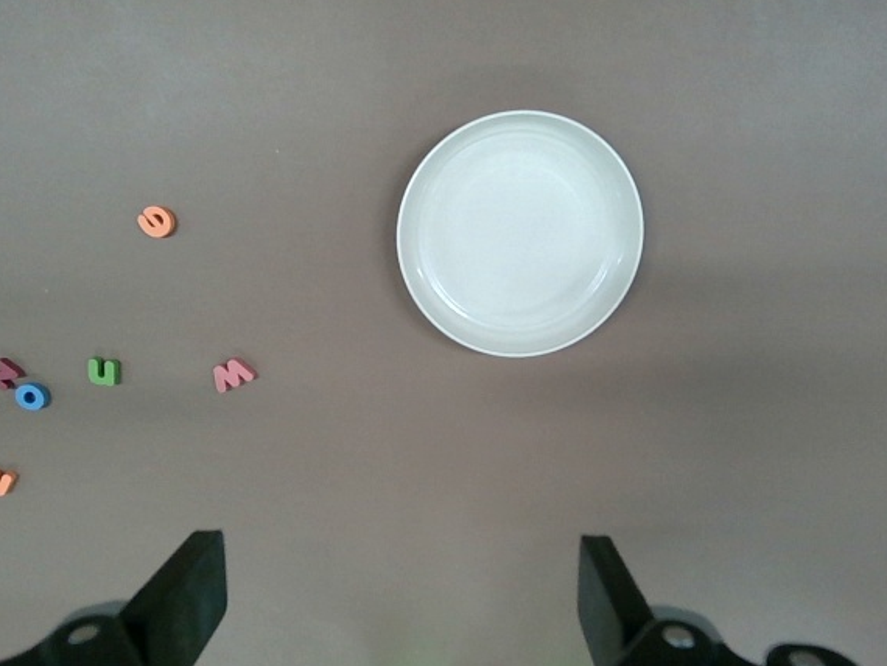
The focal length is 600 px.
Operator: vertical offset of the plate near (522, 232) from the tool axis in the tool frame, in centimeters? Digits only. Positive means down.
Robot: -10.0
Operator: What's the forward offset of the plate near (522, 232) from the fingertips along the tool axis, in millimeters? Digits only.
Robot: 350
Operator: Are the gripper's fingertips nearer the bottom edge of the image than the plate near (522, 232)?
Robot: yes
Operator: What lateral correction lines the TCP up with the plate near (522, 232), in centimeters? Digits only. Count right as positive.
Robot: 7.6
